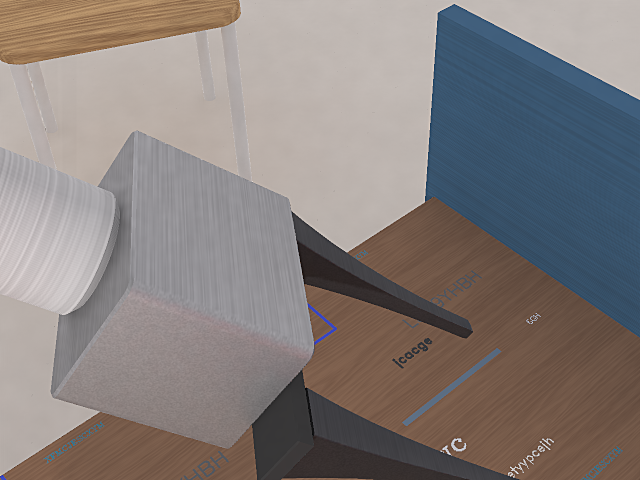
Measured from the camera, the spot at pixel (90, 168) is two hundred eight centimetres away.
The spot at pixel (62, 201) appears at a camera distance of twenty-seven centimetres.
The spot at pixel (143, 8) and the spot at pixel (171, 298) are one hundred fifty-one centimetres apart.
